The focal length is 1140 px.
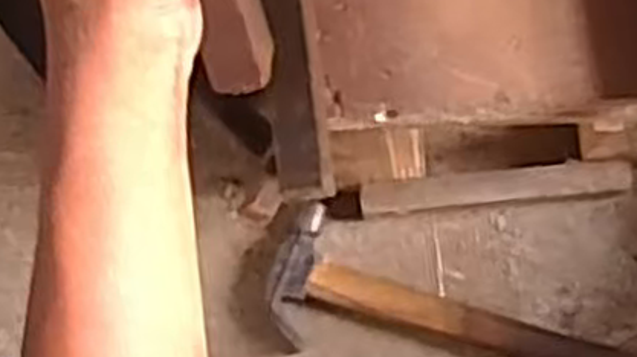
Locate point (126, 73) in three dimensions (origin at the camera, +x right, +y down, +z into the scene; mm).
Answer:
(-62, -34, 370)

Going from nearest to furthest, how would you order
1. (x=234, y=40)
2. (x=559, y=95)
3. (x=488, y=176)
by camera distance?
(x=234, y=40), (x=559, y=95), (x=488, y=176)

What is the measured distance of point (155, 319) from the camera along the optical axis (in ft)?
1.206

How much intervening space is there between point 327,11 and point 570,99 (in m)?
0.125

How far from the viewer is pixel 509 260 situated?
2.441 feet

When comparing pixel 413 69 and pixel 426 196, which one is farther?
pixel 426 196

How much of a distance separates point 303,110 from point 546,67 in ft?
0.389

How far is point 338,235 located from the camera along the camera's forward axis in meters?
0.765

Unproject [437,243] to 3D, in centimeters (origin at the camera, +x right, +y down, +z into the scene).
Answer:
(7.9, 4.3, 75.1)

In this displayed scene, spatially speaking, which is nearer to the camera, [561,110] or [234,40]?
[234,40]

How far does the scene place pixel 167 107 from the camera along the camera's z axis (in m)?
0.382

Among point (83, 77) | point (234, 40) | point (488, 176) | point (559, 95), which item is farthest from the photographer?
point (488, 176)

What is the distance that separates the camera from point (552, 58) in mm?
539

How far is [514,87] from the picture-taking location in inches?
21.11

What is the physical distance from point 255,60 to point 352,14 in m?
0.132

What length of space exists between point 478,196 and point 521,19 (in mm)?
192

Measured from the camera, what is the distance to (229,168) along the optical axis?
757mm

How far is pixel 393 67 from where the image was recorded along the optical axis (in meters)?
0.551

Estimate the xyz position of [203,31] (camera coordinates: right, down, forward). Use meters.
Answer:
(-0.041, -0.053, 0.411)

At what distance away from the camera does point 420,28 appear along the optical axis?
0.550 m

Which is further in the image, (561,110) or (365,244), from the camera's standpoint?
(365,244)

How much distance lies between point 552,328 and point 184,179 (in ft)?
1.375

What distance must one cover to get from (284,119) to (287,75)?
20 mm
